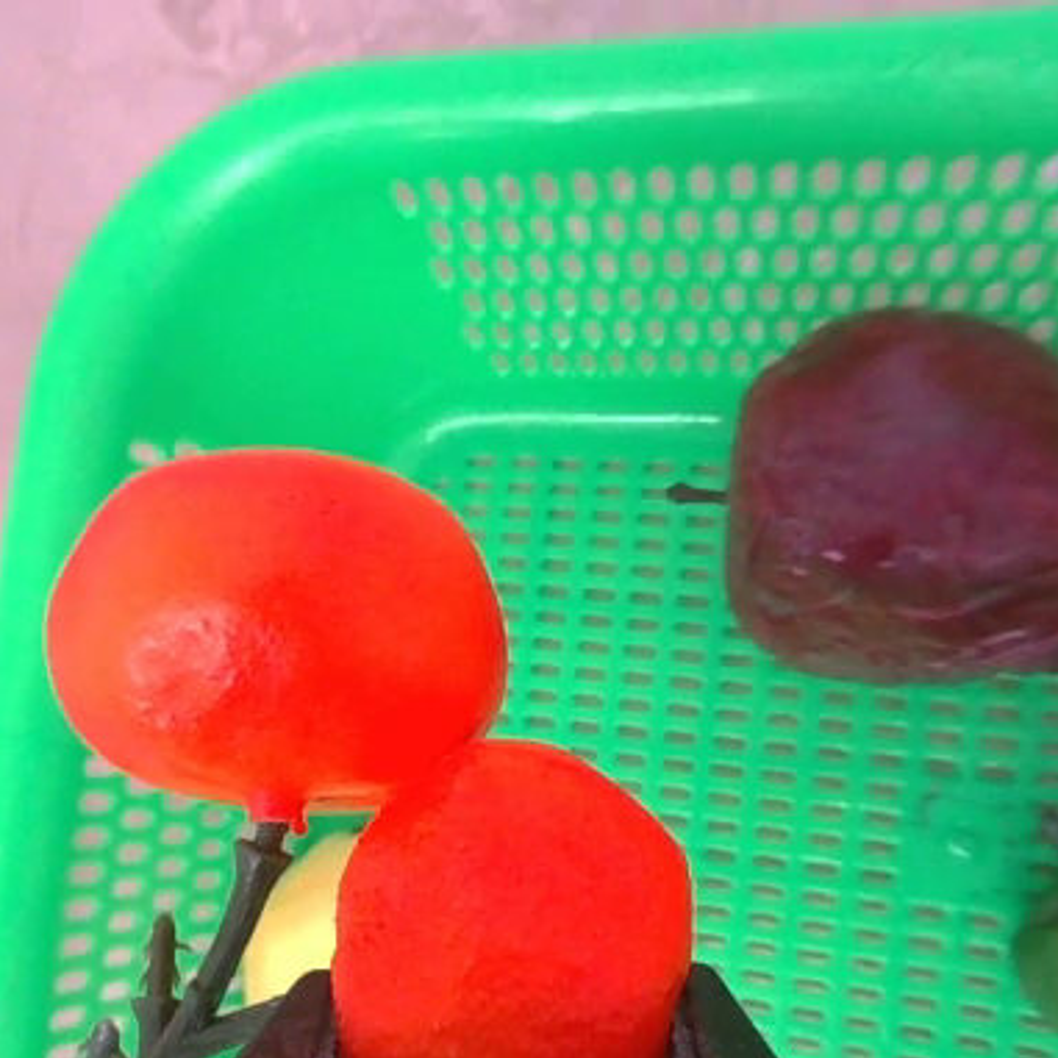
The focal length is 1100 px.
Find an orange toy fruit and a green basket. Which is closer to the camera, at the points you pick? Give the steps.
Orange toy fruit: at (515, 895), depth: about 8.3 cm
Green basket: at (490, 276), depth: about 23.7 cm
Depths: 8.3 < 23.7
Answer: orange toy fruit
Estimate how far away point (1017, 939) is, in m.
0.224
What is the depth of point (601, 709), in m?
0.271
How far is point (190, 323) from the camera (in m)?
0.225
